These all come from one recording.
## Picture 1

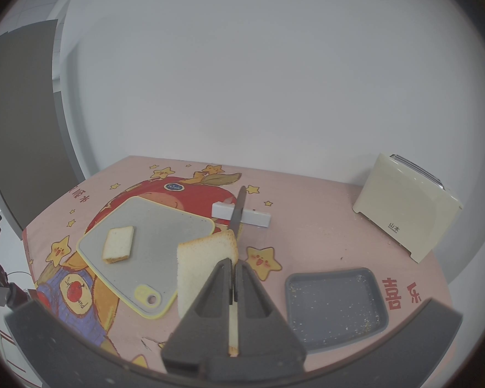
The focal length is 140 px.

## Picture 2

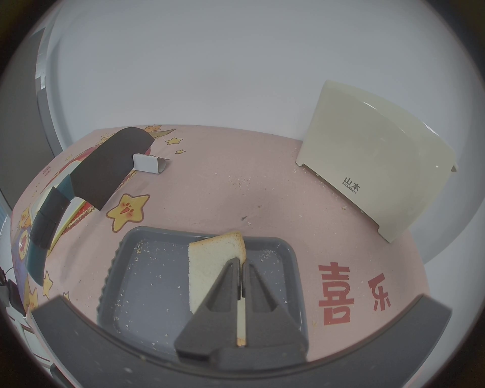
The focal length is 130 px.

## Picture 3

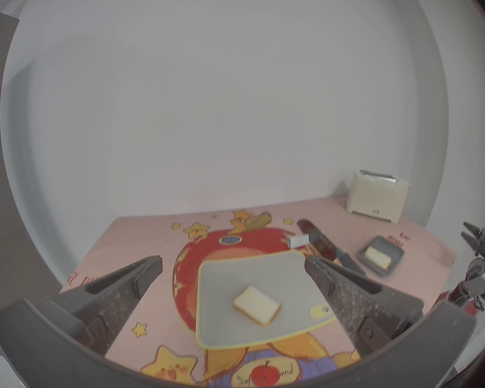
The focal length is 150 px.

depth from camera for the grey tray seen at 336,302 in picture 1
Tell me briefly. 15.6 centimeters from the camera.
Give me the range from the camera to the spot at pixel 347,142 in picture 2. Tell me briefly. 15.2 centimeters from the camera.
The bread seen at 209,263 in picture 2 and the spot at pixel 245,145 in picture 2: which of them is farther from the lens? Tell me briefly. Farther: the spot at pixel 245,145 in picture 2
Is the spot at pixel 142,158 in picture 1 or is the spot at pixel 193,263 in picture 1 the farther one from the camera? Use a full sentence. The farther one is the spot at pixel 142,158 in picture 1.
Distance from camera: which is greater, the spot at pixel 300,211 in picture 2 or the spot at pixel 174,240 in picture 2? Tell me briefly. I'd go with the spot at pixel 300,211 in picture 2.
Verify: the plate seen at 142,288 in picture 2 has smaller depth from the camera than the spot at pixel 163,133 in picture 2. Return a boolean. True
